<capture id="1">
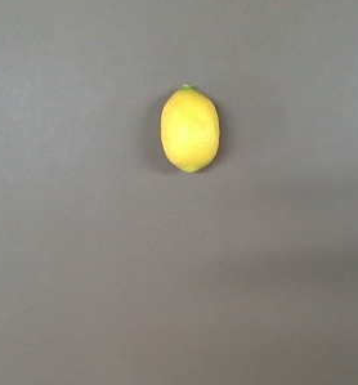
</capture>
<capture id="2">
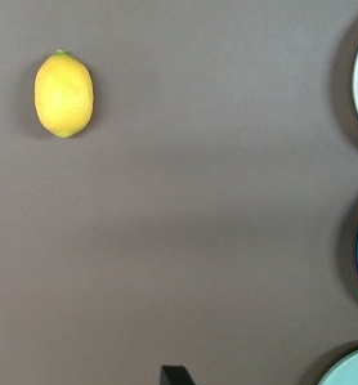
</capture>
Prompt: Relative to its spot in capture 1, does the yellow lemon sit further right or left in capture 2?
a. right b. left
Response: b

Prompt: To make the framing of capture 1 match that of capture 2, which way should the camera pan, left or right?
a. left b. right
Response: b

